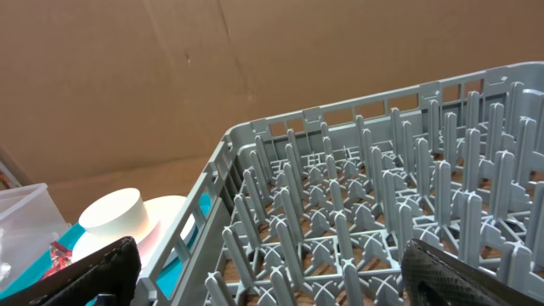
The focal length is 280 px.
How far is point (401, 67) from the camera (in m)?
0.528
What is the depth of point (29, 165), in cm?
81.1
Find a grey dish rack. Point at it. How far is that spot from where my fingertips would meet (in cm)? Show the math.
Where the fingertips would meet: at (269, 253), depth ≈ 9.5 cm
Grey dish rack: at (284, 224), depth ≈ 24.5 cm
Forward = object depth - fingertip depth = 24.5 - 9.5 = 15.0 cm
Right of the fingertips ≈ 1.3 cm
Down from the fingertips ≈ 3.0 cm
Straight-line distance = sqrt(forward^2 + right^2 + down^2) = sqrt(15.0^2 + 1.3^2 + 3.0^2) = 15.4 cm
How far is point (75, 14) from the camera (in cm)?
57.4
